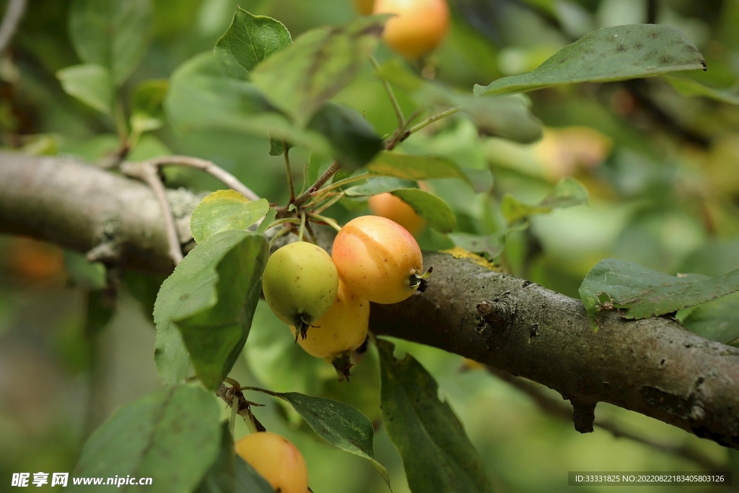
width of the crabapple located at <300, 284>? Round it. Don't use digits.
Two centimetres.
